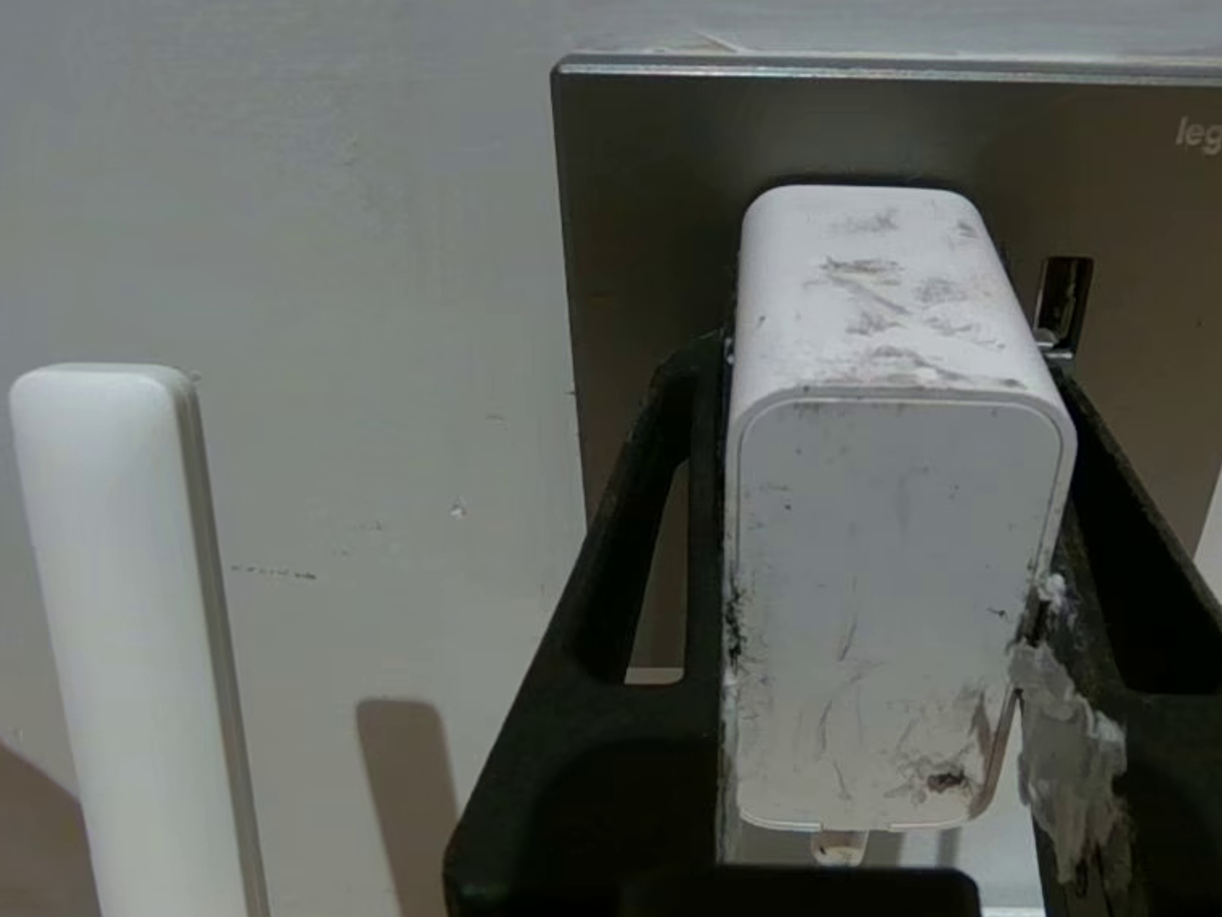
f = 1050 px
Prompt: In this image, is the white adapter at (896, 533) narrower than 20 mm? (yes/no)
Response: No.

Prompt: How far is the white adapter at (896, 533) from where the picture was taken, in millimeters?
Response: The camera is 93 mm from the white adapter at (896, 533).

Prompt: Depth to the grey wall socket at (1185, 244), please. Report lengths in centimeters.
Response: Roughly 12.8 cm from the viewpoint.

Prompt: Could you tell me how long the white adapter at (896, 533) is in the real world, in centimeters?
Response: Looks like 7.1 cm.

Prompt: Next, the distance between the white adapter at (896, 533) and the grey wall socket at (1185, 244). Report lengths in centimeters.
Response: Roughly 6.2 cm.

